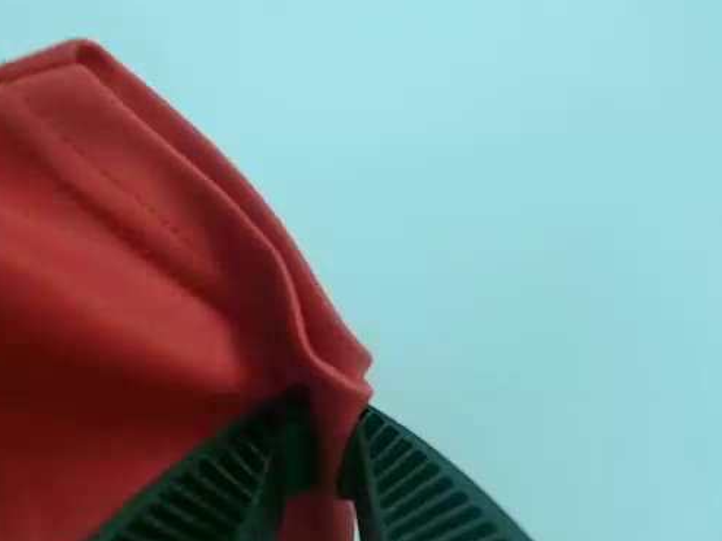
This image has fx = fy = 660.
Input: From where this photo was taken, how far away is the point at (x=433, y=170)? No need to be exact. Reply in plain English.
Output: Its depth is about 326 mm.
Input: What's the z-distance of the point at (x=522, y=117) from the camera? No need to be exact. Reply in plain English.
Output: The point at (x=522, y=117) sits about 335 mm away.
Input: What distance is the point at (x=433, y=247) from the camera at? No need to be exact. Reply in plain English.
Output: Looks like 320 mm.
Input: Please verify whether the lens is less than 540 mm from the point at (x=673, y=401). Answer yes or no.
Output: yes
